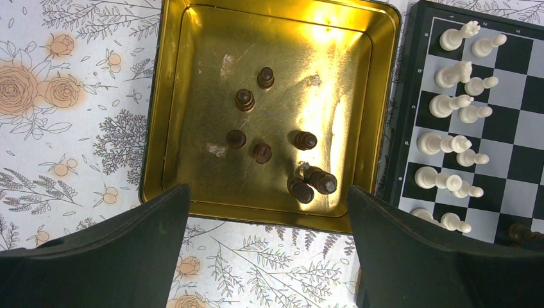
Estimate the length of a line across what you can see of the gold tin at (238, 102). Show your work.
Actual size ≈ 16.8 cm
Edges: (152, 92), (383, 121)
Apparent size = √((383 - 152)² + (121 - 92)²) = 233 px
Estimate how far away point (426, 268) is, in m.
0.073
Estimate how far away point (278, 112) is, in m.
0.241
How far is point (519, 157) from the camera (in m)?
0.246
